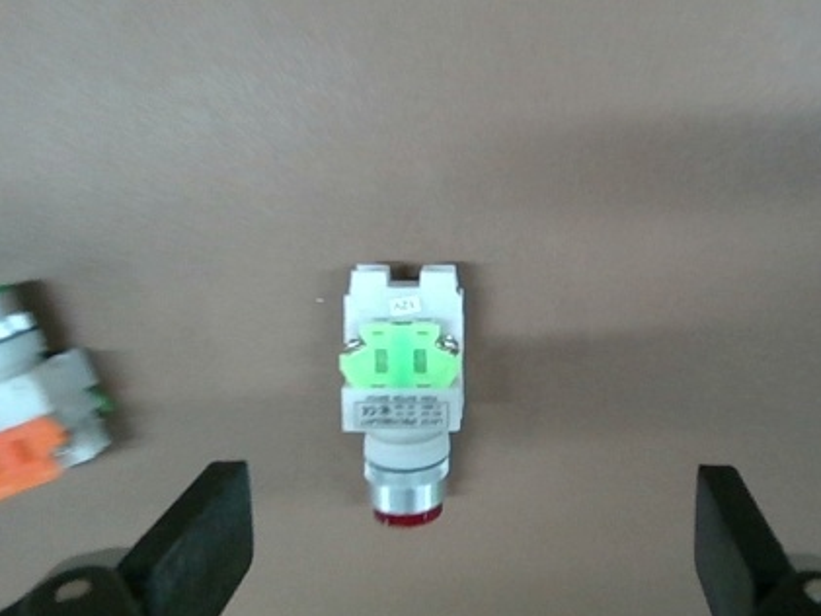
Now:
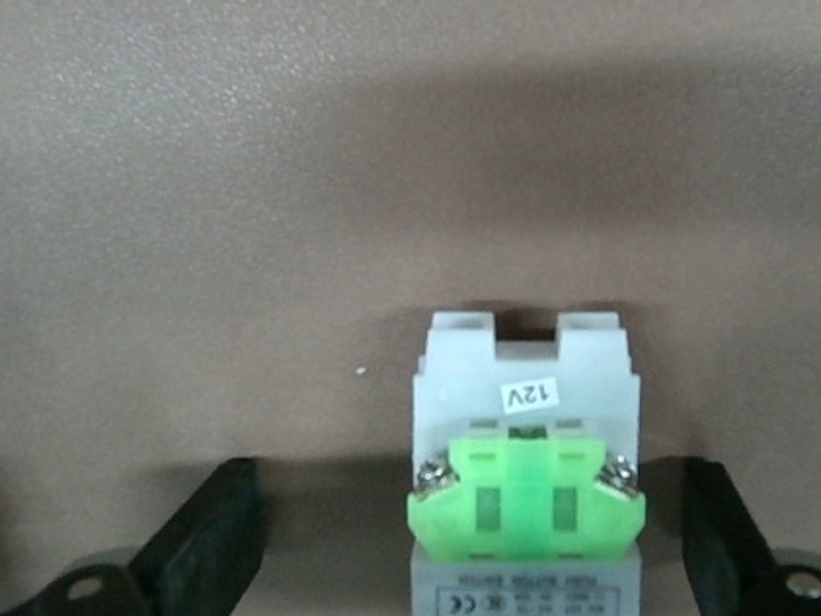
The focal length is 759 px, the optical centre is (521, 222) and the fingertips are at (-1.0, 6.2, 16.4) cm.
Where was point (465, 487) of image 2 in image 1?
[369, 349]
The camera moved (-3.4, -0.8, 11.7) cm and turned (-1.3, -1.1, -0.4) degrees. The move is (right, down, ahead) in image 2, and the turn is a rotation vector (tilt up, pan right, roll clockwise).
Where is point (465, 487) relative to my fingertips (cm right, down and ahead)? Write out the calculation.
In image 1: (369, 349)
Lens distortion: small
Corrected for the turn = (369, 349) rotated by (1.3, 1.1, 0.4) degrees = (384, 330)
Parallax in y = 330 − 487 = -157 px
Pixels from centre = 330 − 222 = 108 px
Depth = (focal length × move down − pixels from centre × move ahead) ÷ parallax = (759 × (-0.8) − 108 × 11.7) ÷ (-157) = (-607.2 − 1263.6) ÷ (-157) = -1870.8 ÷ (-157) = 11.9 cm
Right of the camera = (x − centre x) × depth ÷ focal length = (465 − 521) × 11.9 ÷ 759 = -0.9 cm
Down from the camera = (y − centre y) × depth ÷ focal length = (487 − 222) × 11.9 ÷ 759 = 4.2 cm
From the fingertips = (right, down, depth) − fingertips = (-0.9, 4.2, 11.9) − (-1.0, 6.2, 16.4) = (0.1, -2.0, -4.5) cm
Between the fingers? no
